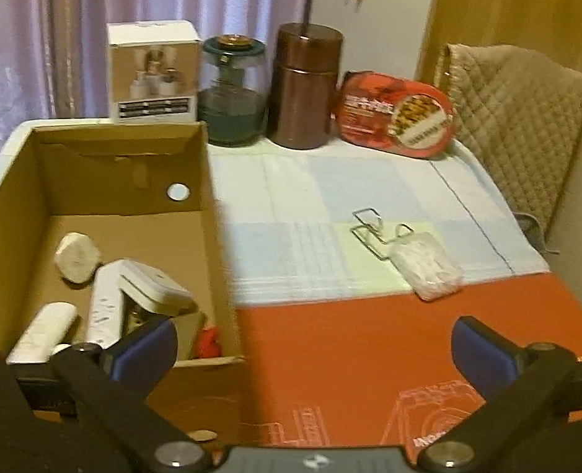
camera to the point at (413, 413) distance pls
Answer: 0.403 meters
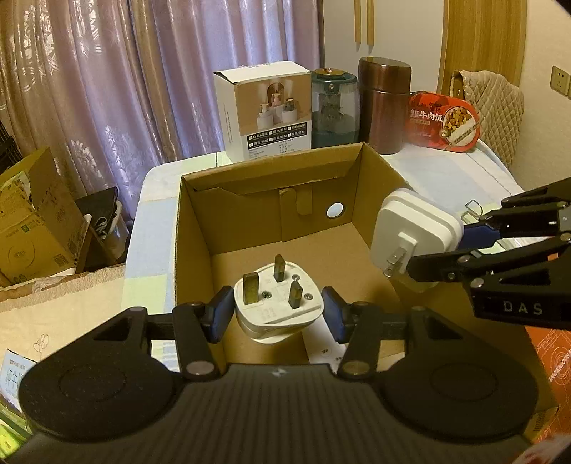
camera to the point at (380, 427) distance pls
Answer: 0.040 meters
